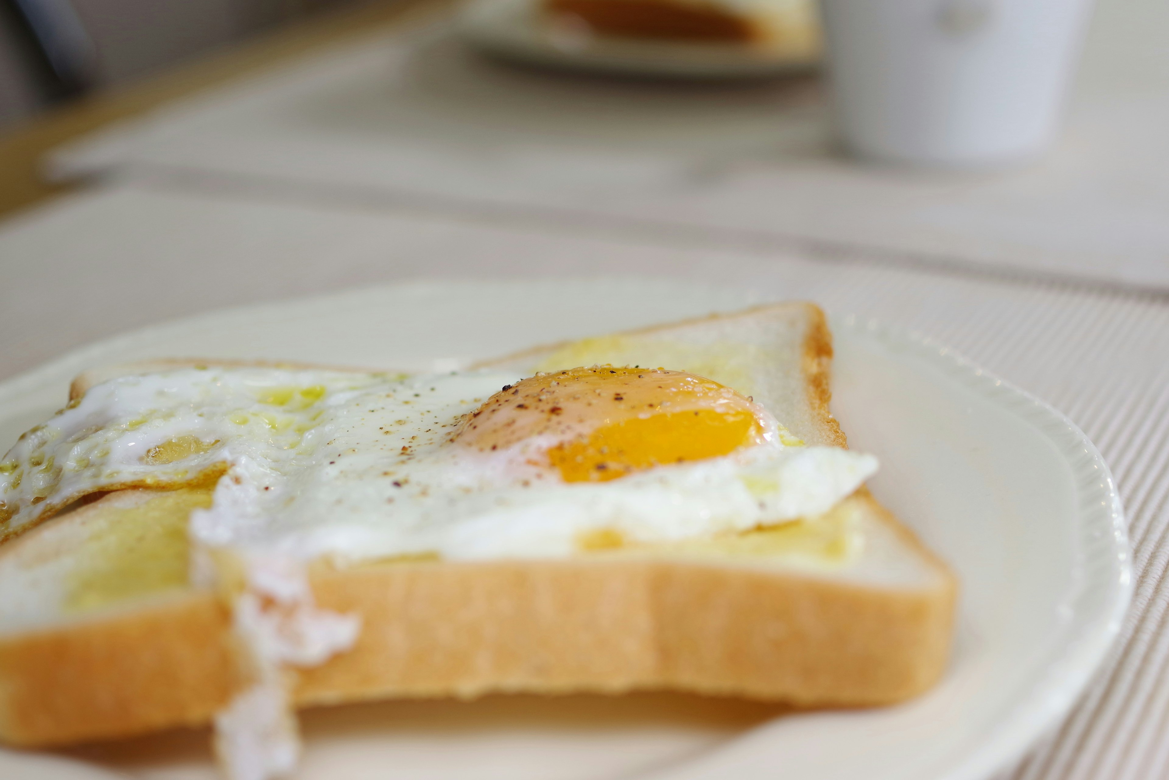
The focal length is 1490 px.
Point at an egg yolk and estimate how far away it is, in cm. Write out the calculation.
Location: (613, 420)
Endpoints: (461, 422), (760, 418)
Apparent span = sqrt((760 - 461)**2 + (422 - 418)**2) = 299 px
Actual span ~ 4.2 cm
Distance = focal length * actual span / apparent span = 1490 * 4.2 / 299 = 20.9 cm
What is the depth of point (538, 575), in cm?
18.8
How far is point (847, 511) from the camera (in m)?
0.201
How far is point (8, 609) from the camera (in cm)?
19.4
